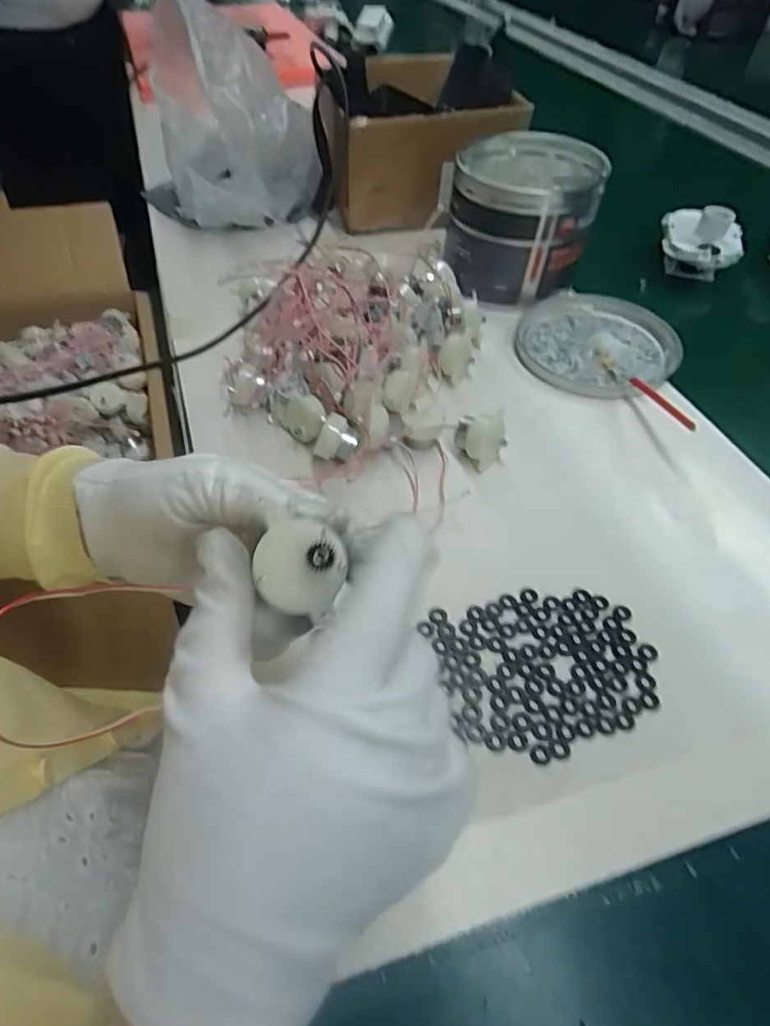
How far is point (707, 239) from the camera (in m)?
0.503
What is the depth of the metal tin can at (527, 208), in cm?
50.2
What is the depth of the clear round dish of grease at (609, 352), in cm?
46.6
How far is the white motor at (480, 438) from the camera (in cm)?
37.9
